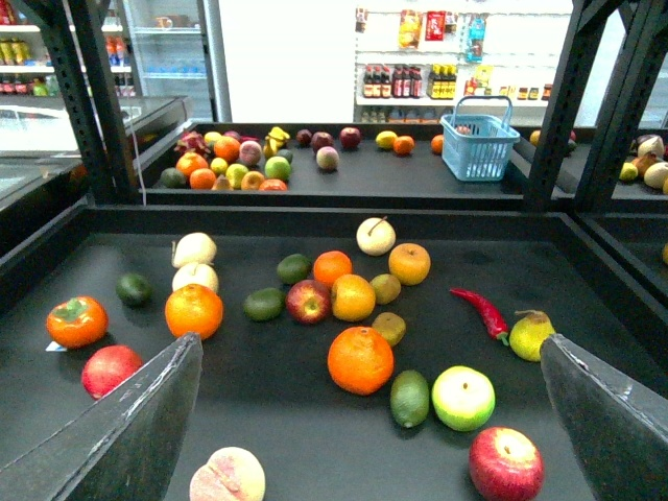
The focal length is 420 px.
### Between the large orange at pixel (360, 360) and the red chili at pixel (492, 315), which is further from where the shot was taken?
red chili

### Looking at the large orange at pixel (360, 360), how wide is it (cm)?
9.7

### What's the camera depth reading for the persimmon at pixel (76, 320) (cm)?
66.4

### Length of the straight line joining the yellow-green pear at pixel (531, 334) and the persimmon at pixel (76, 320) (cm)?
72.5

